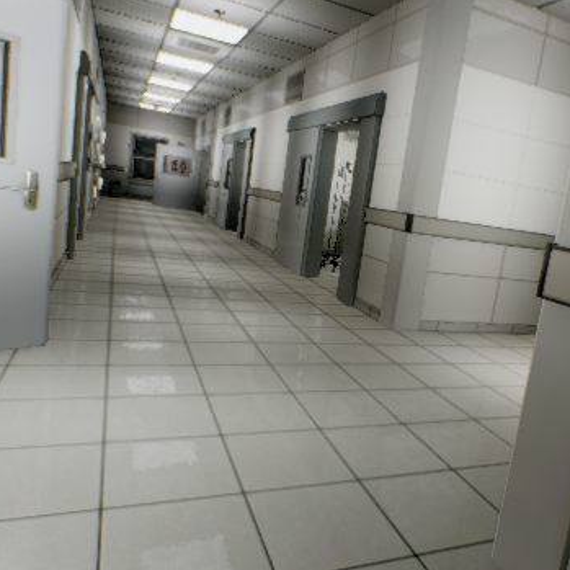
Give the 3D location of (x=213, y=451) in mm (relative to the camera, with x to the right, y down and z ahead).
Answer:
(-298, 746, 2433)

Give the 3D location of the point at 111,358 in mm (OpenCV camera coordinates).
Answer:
(-1041, 461, 3511)

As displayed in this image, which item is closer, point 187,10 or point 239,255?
point 187,10

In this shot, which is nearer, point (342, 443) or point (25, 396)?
point (342, 443)

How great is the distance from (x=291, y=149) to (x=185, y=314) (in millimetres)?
4489

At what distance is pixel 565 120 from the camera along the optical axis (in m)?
5.12

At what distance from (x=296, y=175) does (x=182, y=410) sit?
229 inches

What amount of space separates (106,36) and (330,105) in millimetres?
4681

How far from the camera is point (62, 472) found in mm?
2196

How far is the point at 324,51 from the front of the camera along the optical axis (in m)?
7.51

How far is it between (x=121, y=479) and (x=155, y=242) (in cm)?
745

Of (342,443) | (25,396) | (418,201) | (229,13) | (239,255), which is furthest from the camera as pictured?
(239,255)

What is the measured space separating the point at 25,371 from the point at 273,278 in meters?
4.25

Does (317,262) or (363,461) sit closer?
(363,461)

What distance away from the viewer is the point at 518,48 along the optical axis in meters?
4.81

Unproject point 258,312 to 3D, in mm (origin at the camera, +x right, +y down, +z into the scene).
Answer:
(-208, 269, 5145)

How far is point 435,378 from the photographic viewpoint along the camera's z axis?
3.72 metres

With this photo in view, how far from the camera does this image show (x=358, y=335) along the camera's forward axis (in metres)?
4.70

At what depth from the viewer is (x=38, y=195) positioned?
10.8ft

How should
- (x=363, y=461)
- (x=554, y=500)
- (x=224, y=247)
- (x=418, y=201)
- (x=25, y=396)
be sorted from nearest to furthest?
(x=554, y=500) → (x=363, y=461) → (x=25, y=396) → (x=418, y=201) → (x=224, y=247)

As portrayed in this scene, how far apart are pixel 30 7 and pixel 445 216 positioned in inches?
140

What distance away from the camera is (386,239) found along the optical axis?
17.4ft

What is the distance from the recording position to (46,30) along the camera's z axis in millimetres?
3158
